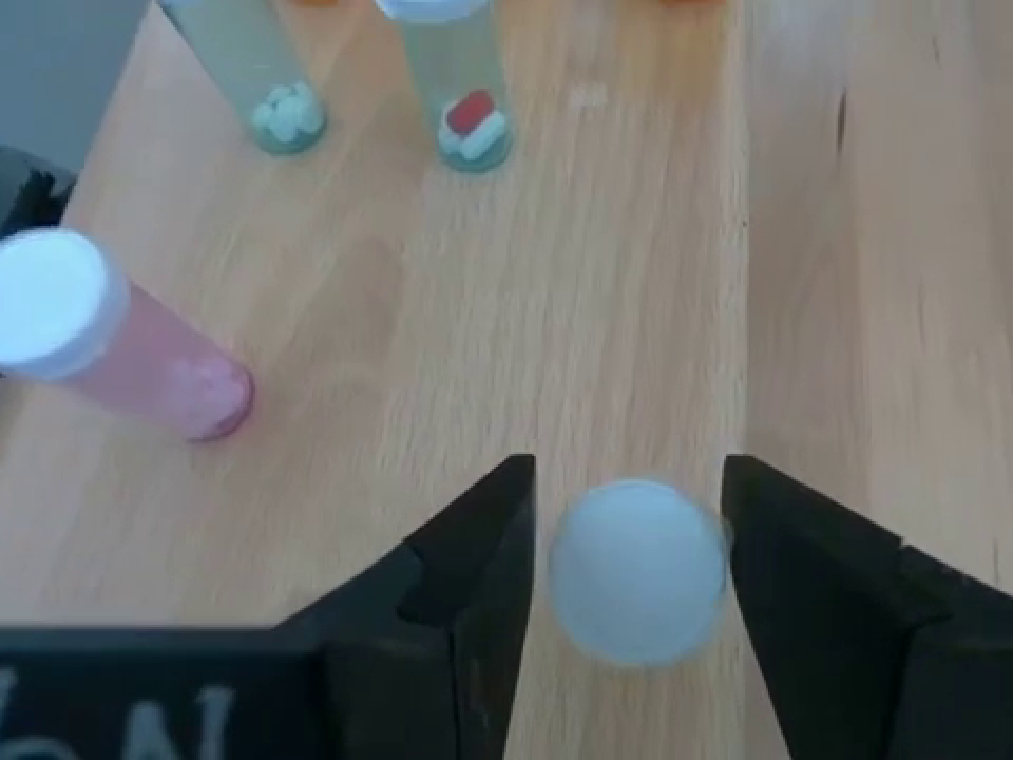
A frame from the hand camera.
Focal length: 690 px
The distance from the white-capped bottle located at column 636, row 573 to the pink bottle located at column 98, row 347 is 10 centimetres.
